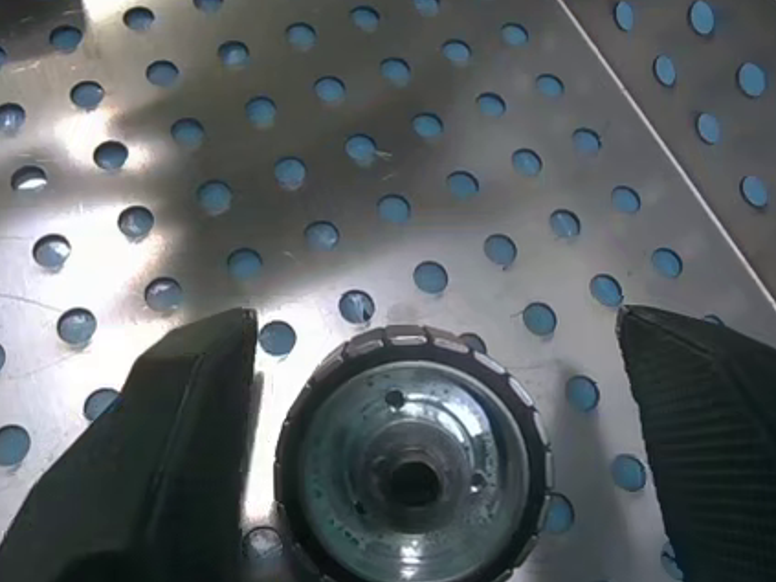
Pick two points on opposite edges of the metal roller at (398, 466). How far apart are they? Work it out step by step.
Actual span ≈ 3.6 cm
Endpoints: (294, 404), (532, 546)
Apparent span = sqrt((532 - 294)^2 + (546 - 404)^2) = 277 px
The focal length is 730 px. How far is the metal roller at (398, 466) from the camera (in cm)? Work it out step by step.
Depth = focal length * actual span / apparent span = 730 * 3.6 / 277 = 9.5 cm
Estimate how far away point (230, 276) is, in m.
0.12
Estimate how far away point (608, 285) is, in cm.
13.0
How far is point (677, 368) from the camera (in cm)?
9.0
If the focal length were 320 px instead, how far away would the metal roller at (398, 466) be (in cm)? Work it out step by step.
Depth = focal length * actual span / apparent span = 320 * 3.6 / 277 = 4.2 cm
